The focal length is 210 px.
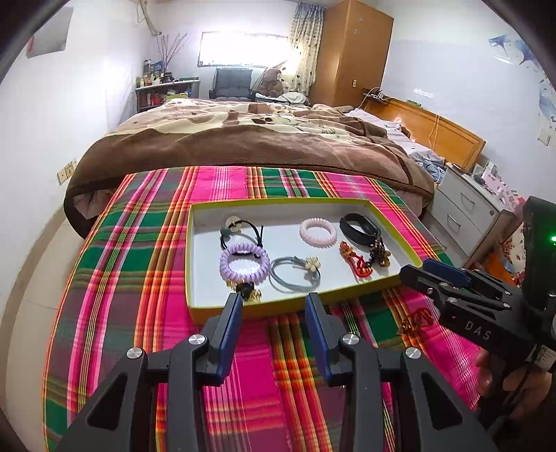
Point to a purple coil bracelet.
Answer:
(244, 261)

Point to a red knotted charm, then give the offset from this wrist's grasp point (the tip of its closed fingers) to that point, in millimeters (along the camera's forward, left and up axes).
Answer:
[356,261], offset (132, -105, 11)

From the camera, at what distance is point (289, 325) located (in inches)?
7.59

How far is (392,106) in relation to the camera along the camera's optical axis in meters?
1.517

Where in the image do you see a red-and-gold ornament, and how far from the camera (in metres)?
(417, 318), 0.201 metres

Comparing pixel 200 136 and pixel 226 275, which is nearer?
pixel 226 275

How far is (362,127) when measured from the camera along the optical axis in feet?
3.955

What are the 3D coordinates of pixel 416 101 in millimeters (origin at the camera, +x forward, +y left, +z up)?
(1267, -1247, 1259)

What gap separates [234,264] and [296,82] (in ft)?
9.612

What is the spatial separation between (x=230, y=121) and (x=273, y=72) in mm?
1936

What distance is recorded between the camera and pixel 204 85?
2.100m

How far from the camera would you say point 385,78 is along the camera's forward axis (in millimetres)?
1584

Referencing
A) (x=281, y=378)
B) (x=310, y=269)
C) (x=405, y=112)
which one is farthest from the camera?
(x=405, y=112)

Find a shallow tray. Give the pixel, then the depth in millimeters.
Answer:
[347,293], 205 millimeters

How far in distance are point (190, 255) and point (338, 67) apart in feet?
7.833

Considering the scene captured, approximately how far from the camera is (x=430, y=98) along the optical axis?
1105 millimetres

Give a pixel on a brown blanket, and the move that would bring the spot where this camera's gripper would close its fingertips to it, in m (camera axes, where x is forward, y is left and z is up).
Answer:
[243, 139], offset (0.598, 0.119, 0.422)

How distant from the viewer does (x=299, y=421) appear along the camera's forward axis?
4.94 inches

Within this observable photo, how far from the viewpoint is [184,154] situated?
617 millimetres

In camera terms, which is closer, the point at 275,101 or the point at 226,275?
the point at 226,275

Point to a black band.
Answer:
(358, 228)

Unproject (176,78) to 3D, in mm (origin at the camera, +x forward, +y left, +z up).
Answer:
(1918, 1273, 2120)

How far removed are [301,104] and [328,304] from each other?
2684 mm
